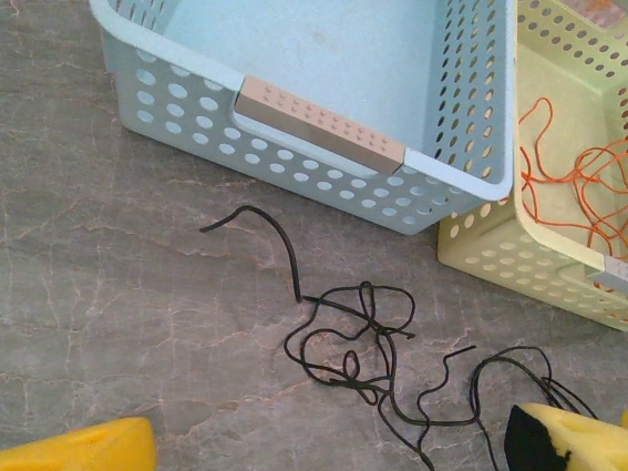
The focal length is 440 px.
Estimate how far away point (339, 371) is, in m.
0.247
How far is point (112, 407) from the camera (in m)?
0.198
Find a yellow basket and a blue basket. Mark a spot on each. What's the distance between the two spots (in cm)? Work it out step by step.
Yellow basket: pixel (613, 82), depth ≈ 44.3 cm
Blue basket: pixel (411, 78), depth ≈ 34.6 cm
Difference in the image plane ≈ 23.0 cm
Depth difference = 44.3 − 34.6 = 9.7 cm
Straight-line distance = √(difference in the image plane² + depth difference²) = √(23.0² + 9.7²) = 25.0 cm
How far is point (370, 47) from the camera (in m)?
0.339
